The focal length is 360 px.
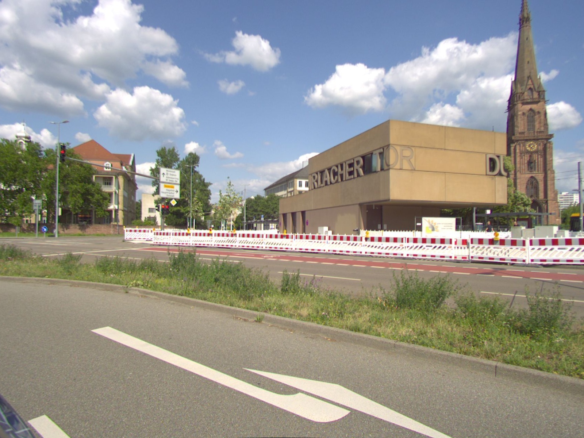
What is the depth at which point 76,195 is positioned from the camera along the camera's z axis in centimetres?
7358

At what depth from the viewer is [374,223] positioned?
83.5 ft

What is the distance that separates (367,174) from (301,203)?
34.1 ft

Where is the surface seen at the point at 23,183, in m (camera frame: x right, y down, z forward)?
(-53.42, -6.96, 71.02)

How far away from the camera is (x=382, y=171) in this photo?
2255 cm

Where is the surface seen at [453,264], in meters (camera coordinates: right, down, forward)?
(6.82, 1.85, 15.54)

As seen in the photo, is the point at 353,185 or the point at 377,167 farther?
the point at 353,185

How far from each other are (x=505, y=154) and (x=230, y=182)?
21752 millimetres

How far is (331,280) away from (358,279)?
816 mm

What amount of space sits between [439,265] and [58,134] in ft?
135

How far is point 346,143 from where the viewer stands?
88.1ft

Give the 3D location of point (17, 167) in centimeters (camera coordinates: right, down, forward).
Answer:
(-5989, -1093, 7772)

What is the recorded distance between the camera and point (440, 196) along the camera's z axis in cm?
2281

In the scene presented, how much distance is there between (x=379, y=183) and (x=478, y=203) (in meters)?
6.83

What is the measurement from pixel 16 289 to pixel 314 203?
25.8m

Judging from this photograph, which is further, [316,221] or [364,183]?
[316,221]

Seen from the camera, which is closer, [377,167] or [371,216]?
[377,167]

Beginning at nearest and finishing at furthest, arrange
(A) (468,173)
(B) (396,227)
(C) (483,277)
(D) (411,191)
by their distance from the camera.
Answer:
(C) (483,277), (D) (411,191), (A) (468,173), (B) (396,227)

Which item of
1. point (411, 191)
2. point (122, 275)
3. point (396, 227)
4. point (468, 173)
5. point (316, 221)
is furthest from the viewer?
point (316, 221)

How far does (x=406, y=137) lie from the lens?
72.4ft

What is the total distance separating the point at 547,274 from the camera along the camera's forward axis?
11.5 meters

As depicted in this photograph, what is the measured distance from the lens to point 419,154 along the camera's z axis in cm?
2240

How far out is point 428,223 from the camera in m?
23.4
